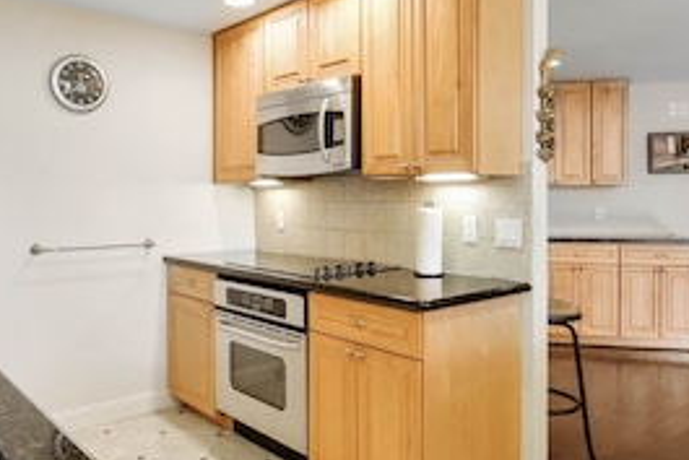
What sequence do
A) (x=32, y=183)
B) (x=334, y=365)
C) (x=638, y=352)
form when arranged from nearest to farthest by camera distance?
(x=334, y=365) < (x=32, y=183) < (x=638, y=352)

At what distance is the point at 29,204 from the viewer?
10.4 ft

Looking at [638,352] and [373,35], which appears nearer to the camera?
[373,35]

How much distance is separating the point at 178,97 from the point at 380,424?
7.65ft

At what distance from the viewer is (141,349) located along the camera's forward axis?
11.7 ft

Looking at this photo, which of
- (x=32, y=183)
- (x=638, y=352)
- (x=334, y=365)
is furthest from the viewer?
(x=638, y=352)

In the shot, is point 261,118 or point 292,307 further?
point 261,118

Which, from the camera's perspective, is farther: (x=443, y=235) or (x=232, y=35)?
(x=232, y=35)

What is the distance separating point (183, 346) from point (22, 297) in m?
0.87

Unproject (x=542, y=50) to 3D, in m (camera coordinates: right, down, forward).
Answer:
(0.81, -0.74, 2.64)

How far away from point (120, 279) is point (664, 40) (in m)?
3.81

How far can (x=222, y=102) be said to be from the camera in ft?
12.4

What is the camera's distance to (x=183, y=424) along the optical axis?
11.2ft

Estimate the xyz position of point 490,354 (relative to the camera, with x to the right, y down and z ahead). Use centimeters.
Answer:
(55, 48, 245)

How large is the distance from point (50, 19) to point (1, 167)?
2.68 feet

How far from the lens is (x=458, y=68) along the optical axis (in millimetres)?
2460

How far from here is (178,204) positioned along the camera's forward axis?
3.74m

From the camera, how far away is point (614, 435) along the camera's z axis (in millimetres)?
3405

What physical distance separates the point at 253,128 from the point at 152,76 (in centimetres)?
69

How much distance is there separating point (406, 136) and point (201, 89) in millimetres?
1699

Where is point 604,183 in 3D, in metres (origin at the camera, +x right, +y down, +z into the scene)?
(2.33, -0.42, 5.78)

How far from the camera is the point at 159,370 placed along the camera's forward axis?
3.66 metres

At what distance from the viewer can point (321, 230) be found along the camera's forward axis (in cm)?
362
